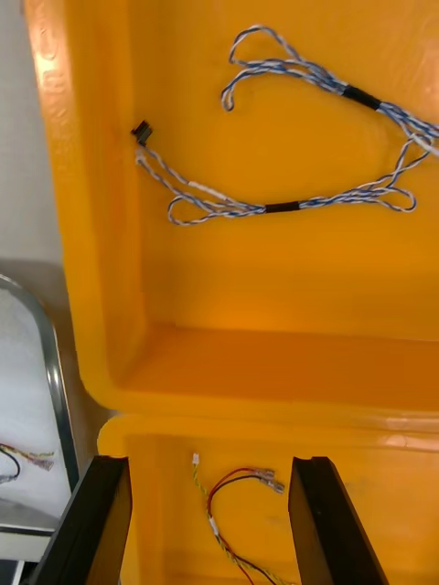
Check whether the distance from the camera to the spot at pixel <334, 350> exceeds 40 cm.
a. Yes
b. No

b

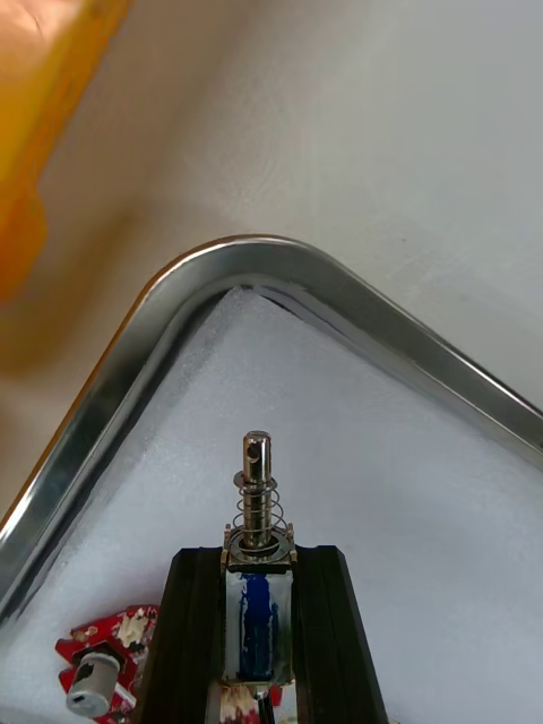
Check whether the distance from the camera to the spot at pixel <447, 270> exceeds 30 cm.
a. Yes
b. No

b

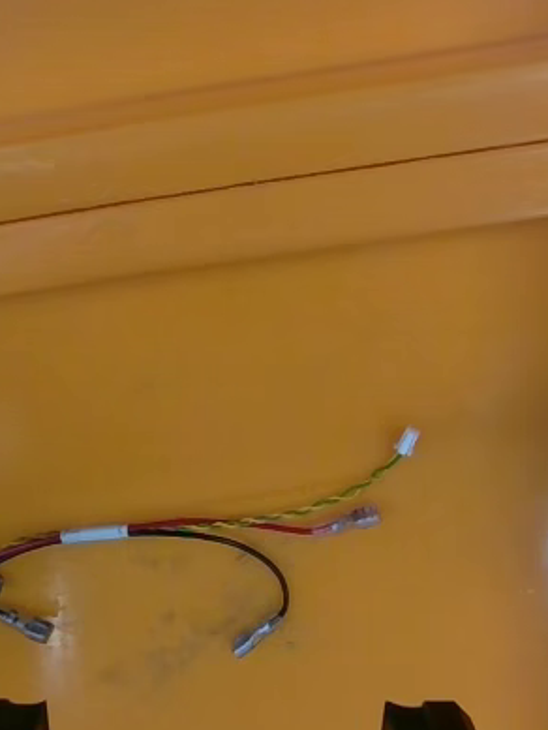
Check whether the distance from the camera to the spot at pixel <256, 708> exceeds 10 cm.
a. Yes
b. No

a

